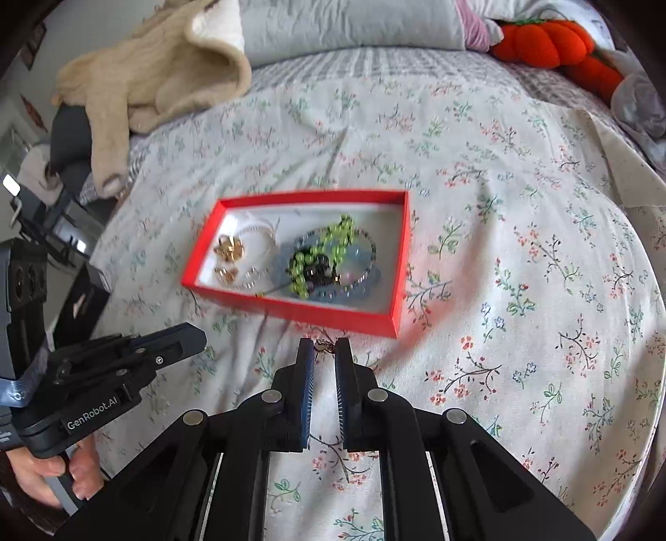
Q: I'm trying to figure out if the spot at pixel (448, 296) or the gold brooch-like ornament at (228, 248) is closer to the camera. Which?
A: spot at pixel (448, 296)
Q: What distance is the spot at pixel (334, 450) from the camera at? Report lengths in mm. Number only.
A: 157
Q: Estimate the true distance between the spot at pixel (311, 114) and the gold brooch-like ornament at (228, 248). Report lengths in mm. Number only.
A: 277
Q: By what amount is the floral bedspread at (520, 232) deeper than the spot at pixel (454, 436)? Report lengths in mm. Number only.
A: 132
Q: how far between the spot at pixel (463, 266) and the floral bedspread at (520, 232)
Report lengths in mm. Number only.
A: 76
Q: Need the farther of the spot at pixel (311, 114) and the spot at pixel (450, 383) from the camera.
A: spot at pixel (311, 114)
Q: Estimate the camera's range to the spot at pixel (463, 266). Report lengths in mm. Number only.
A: 191
